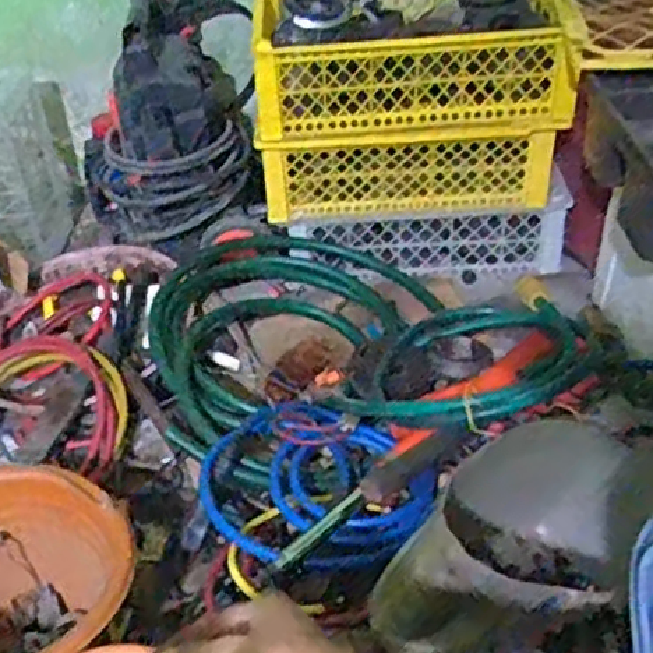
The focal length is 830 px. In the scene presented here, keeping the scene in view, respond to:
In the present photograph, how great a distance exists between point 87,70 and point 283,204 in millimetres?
460

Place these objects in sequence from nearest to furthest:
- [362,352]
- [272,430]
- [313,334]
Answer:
[272,430], [362,352], [313,334]

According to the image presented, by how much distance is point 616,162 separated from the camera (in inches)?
43.40

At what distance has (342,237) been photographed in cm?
123.9

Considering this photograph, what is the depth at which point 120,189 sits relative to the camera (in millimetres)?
1219

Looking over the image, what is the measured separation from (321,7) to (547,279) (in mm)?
536

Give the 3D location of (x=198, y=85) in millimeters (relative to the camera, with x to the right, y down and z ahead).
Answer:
(-179, -338, 1159)

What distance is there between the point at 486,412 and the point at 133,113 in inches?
25.34

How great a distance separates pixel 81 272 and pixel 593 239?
0.77 metres

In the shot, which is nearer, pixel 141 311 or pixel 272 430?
pixel 272 430

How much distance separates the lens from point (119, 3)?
133.3 centimetres

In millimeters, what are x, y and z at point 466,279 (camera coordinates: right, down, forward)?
(218, -73, 1297)

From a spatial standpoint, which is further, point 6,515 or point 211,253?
point 211,253

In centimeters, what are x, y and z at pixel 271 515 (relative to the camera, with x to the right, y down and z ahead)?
(-5.7, 19.6, 86.5)

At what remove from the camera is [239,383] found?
1.12m

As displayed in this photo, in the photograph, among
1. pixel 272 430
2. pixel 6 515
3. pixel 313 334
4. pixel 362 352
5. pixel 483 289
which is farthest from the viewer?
pixel 483 289

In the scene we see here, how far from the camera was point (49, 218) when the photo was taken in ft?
4.48

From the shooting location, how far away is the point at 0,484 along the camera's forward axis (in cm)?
83.2

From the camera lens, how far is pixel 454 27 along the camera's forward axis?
3.638 feet

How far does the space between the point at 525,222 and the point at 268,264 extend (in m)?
0.39

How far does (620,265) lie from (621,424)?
11.48 inches

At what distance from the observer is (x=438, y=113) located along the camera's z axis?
3.634 ft

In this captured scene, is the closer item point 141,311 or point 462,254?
point 141,311
